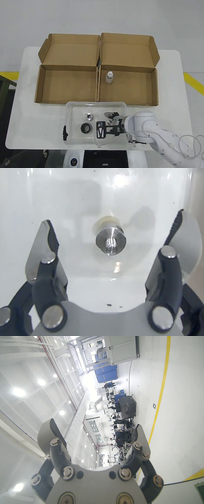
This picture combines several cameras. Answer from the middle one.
From the camera, how far is the small metal plug at [110, 242]?
Answer:
Approx. 4.6 inches.
Between the point at [133, 306] and the point at [187, 208], what's closest to the camera?
Answer:
The point at [187, 208].
Tell me how far into the scene the point at [70, 244] sits, measured from the camera.
Answer:
Approx. 6.8 inches.
Not the pixel distance, the real one: how far is the point at [70, 244] from the small metal plug at [110, 242]?
Answer:
Approx. 2.7 inches.
distance the point at [133, 306] and the point at [119, 293]
Answer:
Approx. 1.1 inches.
How far apart are the point at [187, 208] and the point at [67, 197] in real space, point to point?
Answer:
Approx. 5.3 inches.
